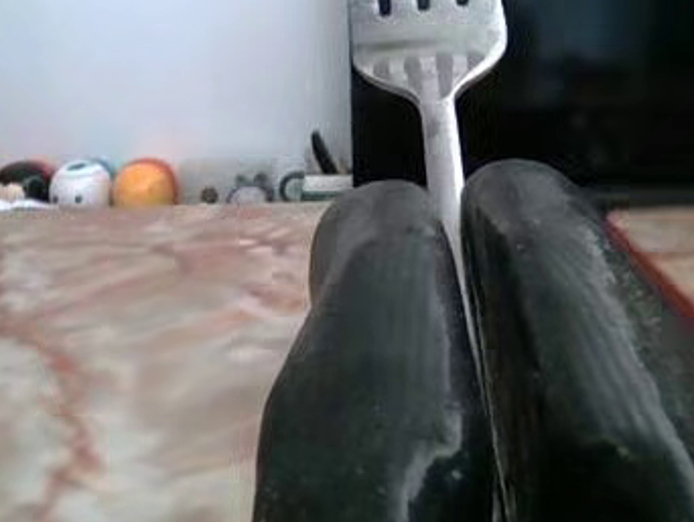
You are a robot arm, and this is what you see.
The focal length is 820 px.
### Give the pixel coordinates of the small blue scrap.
I don't see the small blue scrap anywhere in the frame.

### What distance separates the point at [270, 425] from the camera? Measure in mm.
69 millimeters

